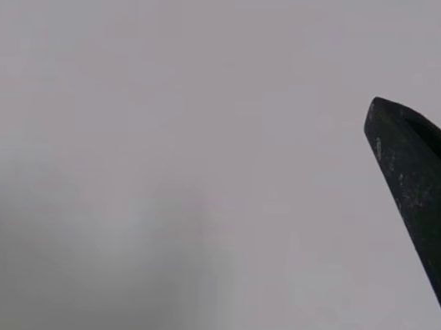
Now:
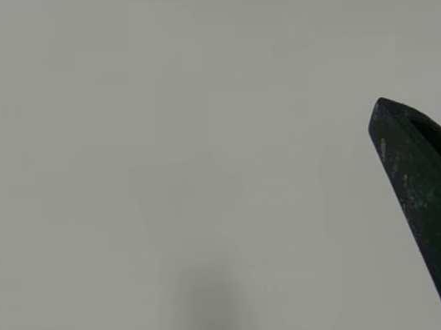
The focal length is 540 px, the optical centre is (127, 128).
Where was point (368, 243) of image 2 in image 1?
hidden
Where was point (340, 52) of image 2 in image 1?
[430, 18]
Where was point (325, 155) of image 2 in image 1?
hidden
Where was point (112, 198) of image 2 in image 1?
[193, 166]
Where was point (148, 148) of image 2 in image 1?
[227, 114]
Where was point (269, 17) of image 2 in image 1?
out of view
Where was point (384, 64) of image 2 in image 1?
out of view
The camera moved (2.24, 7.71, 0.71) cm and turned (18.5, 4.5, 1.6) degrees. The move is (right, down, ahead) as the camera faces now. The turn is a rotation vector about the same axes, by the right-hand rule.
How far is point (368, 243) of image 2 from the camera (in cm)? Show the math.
Match in image 1: hidden, so can't triangulate
Depth by eye ~ 21.6 cm
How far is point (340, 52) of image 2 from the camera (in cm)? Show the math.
Match in image 1: (430, 18)
Lens distortion: small
With the camera's turn undone = (430, 18) rotated by (-18.5, -4.5, -1.6) degrees = (372, 188)
Disparity in y = 188 - 52 = 136 px
Pixels from centre = 188 - 128 = 60 px
Depth = (focal length * move down - pixels from centre * move ahead) / disparity = (540 * 7.71 - 60 * 0.71) / 136 = (4163.4 - 42.6) / 136 = 4120.8 / 136 = 30.3 cm
